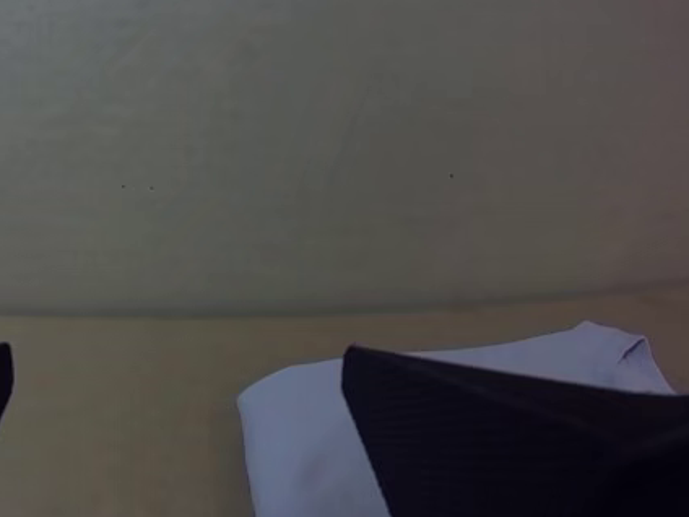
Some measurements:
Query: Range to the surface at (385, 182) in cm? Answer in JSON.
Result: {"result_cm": 61.0}
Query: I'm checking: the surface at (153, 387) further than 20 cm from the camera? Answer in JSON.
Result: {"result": true}
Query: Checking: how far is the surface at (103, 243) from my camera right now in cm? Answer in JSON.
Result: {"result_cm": 53.8}
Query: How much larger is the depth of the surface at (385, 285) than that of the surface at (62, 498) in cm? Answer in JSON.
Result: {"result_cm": 39.0}
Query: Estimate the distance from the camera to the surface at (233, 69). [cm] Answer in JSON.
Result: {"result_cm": 53.3}
